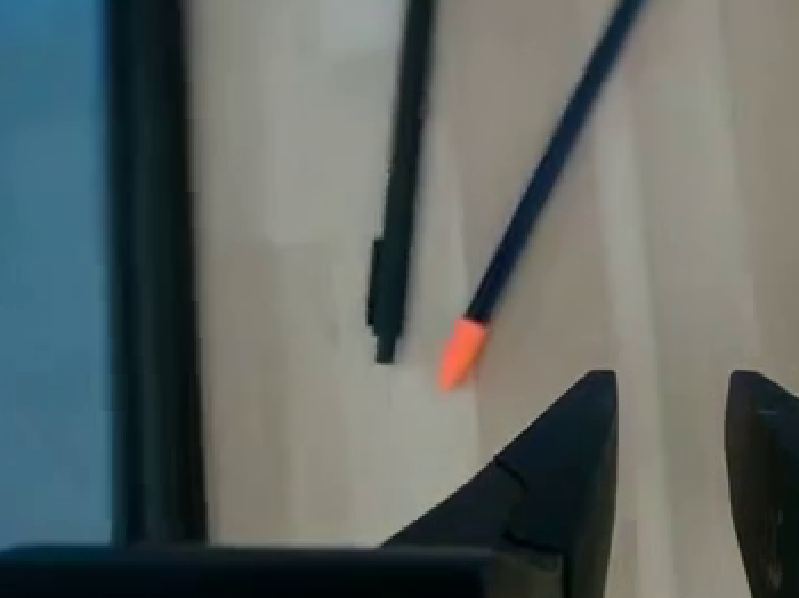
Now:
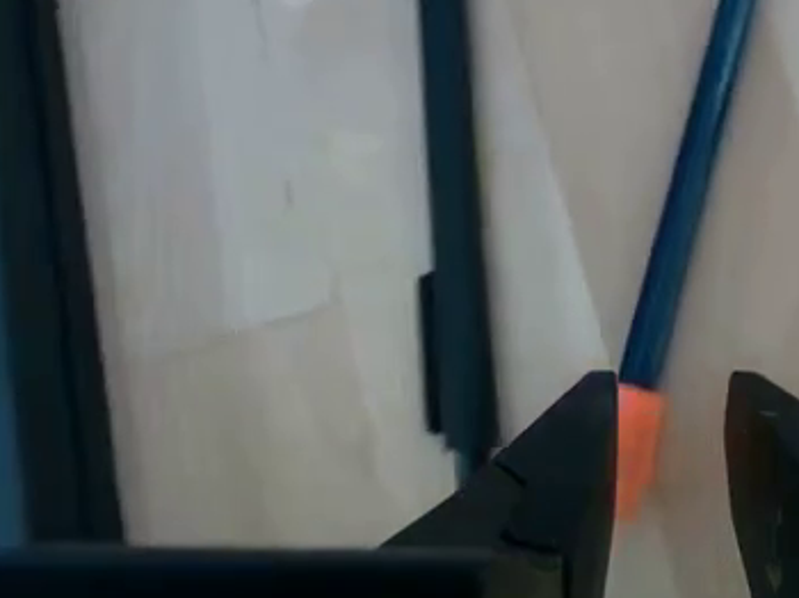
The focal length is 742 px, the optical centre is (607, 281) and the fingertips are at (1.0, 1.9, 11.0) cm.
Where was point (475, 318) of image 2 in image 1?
[401, 261]
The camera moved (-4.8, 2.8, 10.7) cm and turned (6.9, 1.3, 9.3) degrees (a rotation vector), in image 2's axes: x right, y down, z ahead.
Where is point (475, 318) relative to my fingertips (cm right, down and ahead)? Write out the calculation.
In image 1: (401, 261)
Lens distortion: small
Corrected for the turn = (401, 261) rotated by (-6.9, -1.3, -9.3) degrees = (388, 386)
Parallax in x = 388 - 475 = -87 px
Pixels from centre = 388 - 607 = -219 px
Depth = (focal length · move right - pixels from centre · move ahead) / parallax = (742 · (-4.8) - (-219) · 10.7) / (-87) = (-3561.6 - (-2343.3)) / (-87) = -1218.3 / (-87) = 14.0 cm
Right of the camera = (x - centre x) · depth / focal length = (475 - 607) · 14.0 / 742 = -2.5 cm
Down from the camera = (y - centre y) · depth / focal length = (318 - 281) · 14.0 / 742 = 0.7 cm
Offset = (right, down, depth) - fingertips = (-2.5, 0.7, 14.0) - (1.0, 1.9, 11.0) = (-3.5, -1.2, 3.0) cm
Between the fingers? no
